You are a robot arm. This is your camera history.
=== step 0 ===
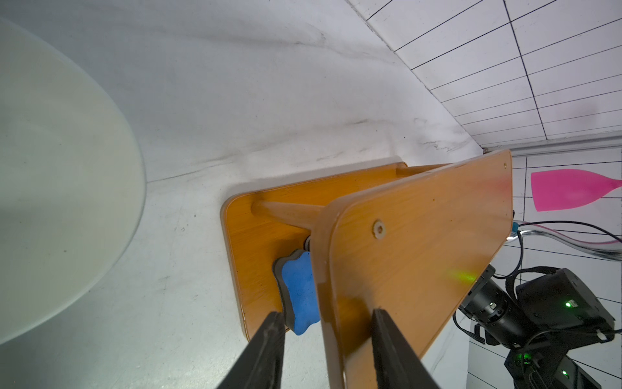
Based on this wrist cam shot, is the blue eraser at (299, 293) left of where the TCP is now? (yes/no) yes
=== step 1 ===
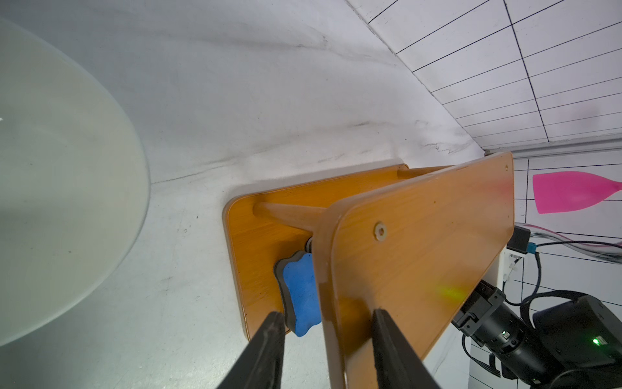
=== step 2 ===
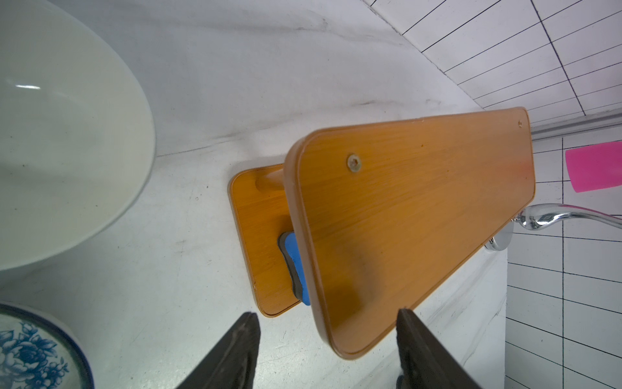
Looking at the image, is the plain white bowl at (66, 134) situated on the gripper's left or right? left
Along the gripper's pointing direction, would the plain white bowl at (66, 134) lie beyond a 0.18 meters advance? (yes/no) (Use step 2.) no
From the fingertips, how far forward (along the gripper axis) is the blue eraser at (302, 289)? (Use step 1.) 0.084 meters
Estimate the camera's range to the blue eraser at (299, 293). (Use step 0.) 0.204 meters
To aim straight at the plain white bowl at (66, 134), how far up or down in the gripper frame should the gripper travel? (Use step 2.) up by 0.057 meters
